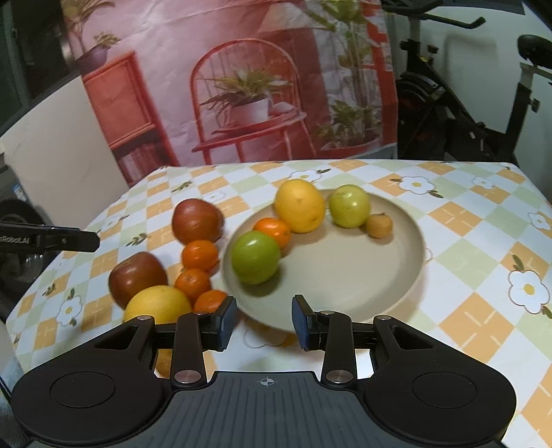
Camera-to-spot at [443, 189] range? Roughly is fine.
Looks like 12 inches.
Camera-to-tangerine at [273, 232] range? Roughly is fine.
Looks like 10 inches.
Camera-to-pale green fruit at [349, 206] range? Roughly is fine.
Looks like 10 inches.
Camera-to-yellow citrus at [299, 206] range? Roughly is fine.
Looks like 10 inches.
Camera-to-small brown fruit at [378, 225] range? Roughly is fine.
Looks like 9 inches.
